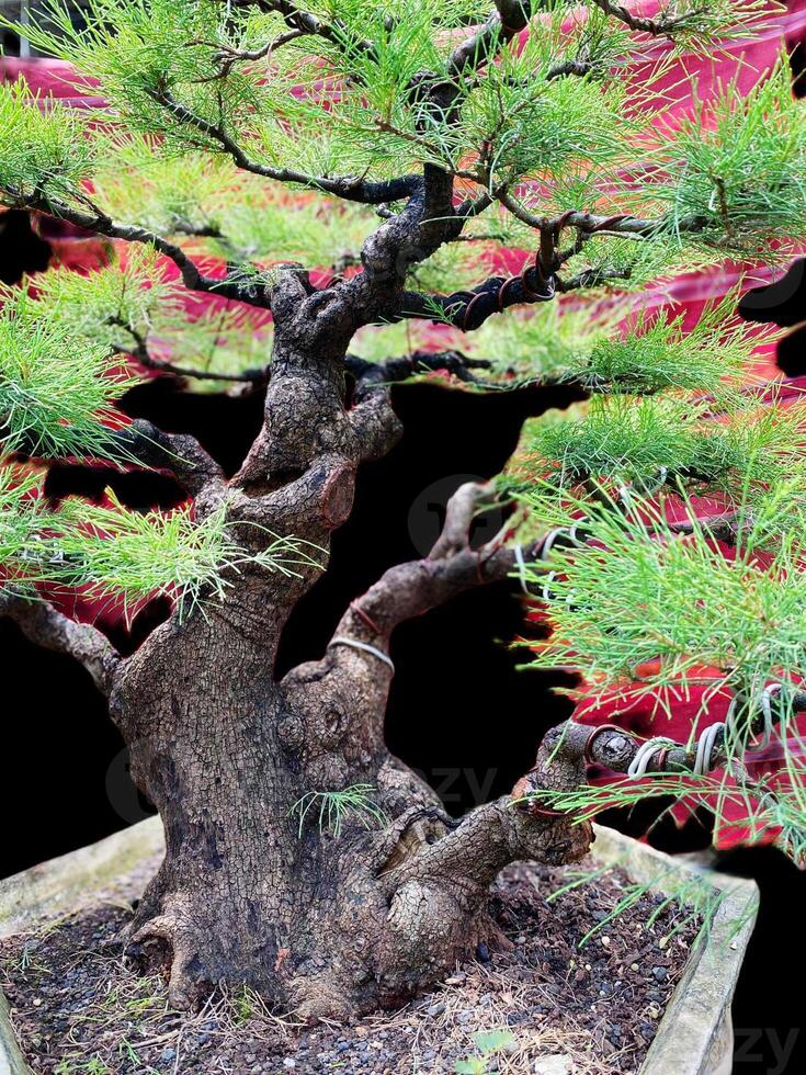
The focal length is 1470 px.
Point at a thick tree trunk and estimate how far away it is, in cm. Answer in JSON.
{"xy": [307, 730], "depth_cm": 98.2}
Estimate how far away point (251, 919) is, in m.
0.94
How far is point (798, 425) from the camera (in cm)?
92.3
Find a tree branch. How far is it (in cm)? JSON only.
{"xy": [290, 174], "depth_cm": 85.6}
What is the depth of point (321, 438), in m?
0.91
